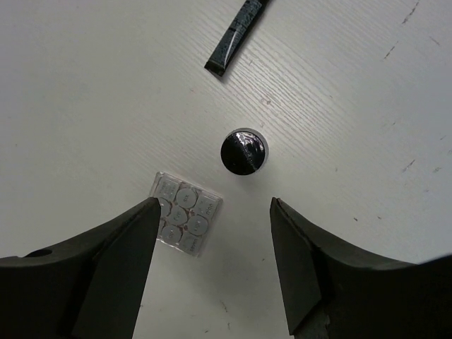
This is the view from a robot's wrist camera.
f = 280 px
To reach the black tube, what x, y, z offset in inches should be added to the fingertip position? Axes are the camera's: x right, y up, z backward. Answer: (0.4, 5.4, -3.7)
